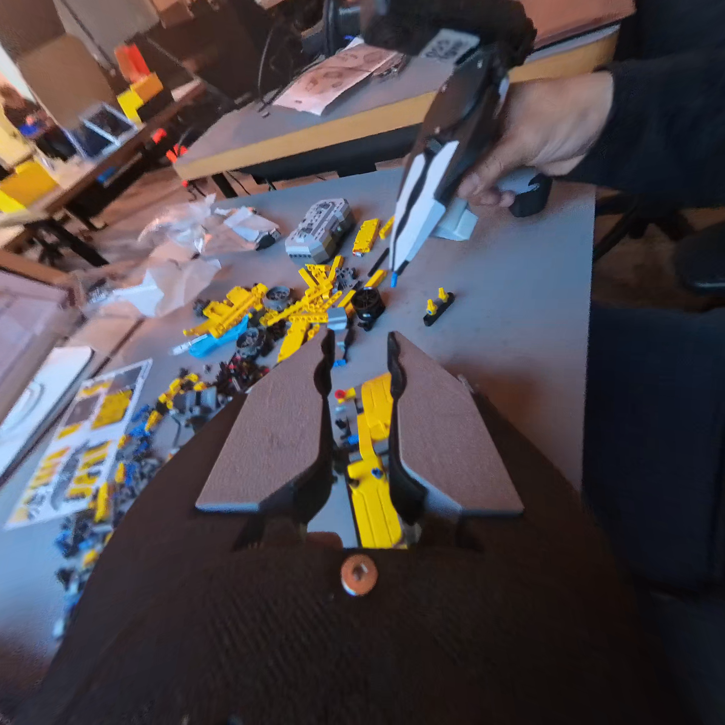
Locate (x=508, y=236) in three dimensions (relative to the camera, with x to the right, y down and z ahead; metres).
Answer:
(0.149, -0.128, 0.311)

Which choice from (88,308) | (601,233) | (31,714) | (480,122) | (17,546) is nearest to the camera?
(31,714)

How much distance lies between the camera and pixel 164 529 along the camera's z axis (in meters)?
0.060

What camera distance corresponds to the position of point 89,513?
0.290 m

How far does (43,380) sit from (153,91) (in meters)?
2.219

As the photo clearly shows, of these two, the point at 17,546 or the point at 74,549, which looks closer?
the point at 74,549

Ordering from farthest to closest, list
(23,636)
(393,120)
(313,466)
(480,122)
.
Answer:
(393,120)
(23,636)
(480,122)
(313,466)

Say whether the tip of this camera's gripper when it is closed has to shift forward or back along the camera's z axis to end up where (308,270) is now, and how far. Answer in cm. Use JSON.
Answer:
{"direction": "forward", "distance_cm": 24.3}

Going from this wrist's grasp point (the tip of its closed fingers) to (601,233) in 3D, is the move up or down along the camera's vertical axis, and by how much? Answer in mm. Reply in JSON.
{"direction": "up", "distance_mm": 438}

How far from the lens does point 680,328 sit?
0.290 meters

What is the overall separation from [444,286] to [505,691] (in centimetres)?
29.9

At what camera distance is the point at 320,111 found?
0.454 meters

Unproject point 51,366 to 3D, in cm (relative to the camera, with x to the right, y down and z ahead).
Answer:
(-51.3, 0.6, 50.1)

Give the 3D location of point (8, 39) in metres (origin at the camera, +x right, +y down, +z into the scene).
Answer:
(-1.285, -1.172, 1.105)

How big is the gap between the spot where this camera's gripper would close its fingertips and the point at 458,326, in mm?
150

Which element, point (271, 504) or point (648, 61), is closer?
point (271, 504)

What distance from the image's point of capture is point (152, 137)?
5.430ft

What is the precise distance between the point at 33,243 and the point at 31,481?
403.7 centimetres

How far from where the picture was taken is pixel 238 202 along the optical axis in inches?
24.60

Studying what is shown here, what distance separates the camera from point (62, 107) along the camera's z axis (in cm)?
131.5

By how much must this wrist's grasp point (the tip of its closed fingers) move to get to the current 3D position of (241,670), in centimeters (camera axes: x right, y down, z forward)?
(-1.6, 5.6, -11.2)

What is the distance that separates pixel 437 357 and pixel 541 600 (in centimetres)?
22.3

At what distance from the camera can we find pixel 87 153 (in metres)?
1.476

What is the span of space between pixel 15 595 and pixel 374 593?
1.412 ft

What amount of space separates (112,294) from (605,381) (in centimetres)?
54.9

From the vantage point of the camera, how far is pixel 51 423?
0.417 meters

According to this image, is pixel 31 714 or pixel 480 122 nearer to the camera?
pixel 31 714
